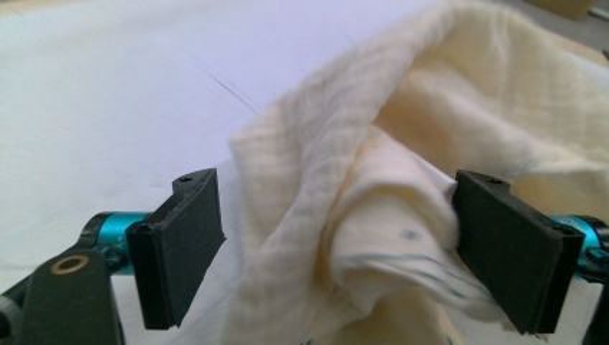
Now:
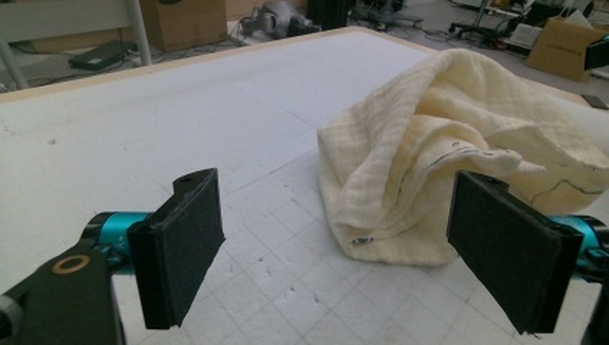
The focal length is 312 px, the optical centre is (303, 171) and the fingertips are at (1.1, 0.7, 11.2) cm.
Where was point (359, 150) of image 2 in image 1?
[289, 182]
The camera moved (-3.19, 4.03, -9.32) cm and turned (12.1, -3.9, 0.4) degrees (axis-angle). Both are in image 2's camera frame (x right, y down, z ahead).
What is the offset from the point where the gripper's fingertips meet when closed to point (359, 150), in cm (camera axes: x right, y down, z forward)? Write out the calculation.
In image 1: (289, 182)
Lens distortion: small
With the camera's turn undone = (289, 182) rotated by (-12.1, 3.9, -0.4) degrees = (311, 249)
Disparity in y = 249 − 150 = 99 px
Pixels from centre = 249 − 171 = 78 px
Depth = (focal length × move down − pixels from centre × move ahead) ÷ disparity = (312 × 4.03 − 78 × (-9.32)) ÷ 99 = (1257.36 − (-726.96)) ÷ 99 = 1984.32 ÷ 99 = 20.0 cm
Right of the camera = (x − centre x) × depth ÷ focal length = (359 − 303) × 20.0 ÷ 312 = 3.6 cm
Down from the camera = (y − centre y) × depth ÷ focal length = (150 − 171) × 20.0 ÷ 312 = -1.3 cm
Offset = (right, down, depth) − fingertips = (3.6, -1.3, 20.0) − (1.1, 0.7, 11.2) = (2.5, -2.0, 8.8) cm
Would the fingertips close on that exact spot? no
